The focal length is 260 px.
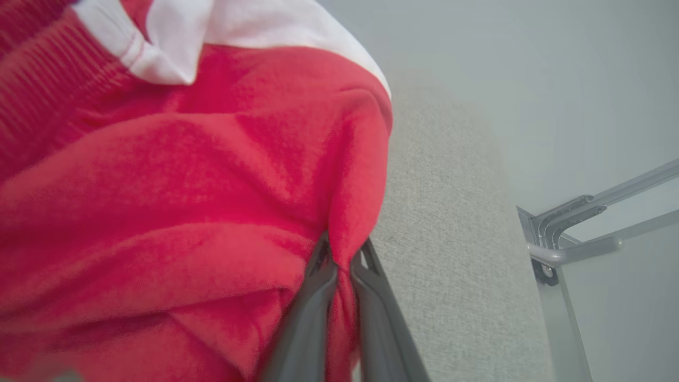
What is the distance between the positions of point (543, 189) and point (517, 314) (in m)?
0.767

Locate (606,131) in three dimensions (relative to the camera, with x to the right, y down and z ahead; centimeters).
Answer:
(60.8, -18.3, 56.6)

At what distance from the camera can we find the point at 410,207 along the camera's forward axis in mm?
153

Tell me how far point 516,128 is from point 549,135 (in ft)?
0.261

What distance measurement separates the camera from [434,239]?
5.92 inches

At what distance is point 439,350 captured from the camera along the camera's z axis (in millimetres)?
117

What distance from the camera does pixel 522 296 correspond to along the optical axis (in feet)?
0.558

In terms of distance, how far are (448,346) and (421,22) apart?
1.831 ft

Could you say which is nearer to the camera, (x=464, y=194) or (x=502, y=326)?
(x=502, y=326)

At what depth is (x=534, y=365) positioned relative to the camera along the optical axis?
0.477 feet

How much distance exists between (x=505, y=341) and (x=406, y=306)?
2.74 inches

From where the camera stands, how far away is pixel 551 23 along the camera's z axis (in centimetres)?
43.5

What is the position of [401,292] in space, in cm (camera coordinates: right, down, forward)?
(3.0, 3.7, 12.2)

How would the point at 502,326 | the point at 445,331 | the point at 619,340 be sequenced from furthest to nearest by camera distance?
1. the point at 619,340
2. the point at 502,326
3. the point at 445,331

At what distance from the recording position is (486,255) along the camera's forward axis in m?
0.170

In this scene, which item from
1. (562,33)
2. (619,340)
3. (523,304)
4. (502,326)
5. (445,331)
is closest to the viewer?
(445,331)

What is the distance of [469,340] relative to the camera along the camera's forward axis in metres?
0.129

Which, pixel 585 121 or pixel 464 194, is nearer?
pixel 464 194

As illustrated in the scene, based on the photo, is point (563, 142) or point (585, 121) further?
point (563, 142)

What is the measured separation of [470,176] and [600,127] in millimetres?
619

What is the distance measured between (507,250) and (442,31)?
0.478 meters

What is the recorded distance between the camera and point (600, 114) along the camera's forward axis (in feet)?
1.770

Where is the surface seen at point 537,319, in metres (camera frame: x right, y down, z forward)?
(0.131, 0.070, 0.168)
